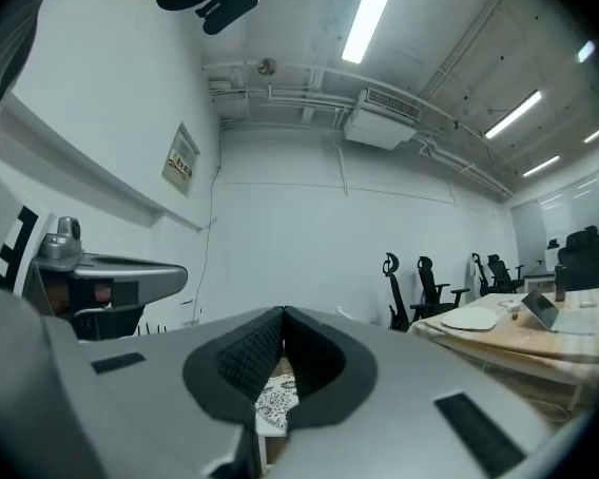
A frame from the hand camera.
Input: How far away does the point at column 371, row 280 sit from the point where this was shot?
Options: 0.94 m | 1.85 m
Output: 1.85 m
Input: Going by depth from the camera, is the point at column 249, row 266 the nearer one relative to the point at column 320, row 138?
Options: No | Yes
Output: Yes
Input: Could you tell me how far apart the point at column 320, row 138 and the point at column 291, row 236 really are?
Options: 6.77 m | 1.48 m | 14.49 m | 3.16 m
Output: 1.48 m
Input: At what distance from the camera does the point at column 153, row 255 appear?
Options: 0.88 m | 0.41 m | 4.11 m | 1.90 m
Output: 0.88 m
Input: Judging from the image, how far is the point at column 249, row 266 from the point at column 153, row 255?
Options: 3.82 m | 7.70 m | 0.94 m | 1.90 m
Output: 0.94 m
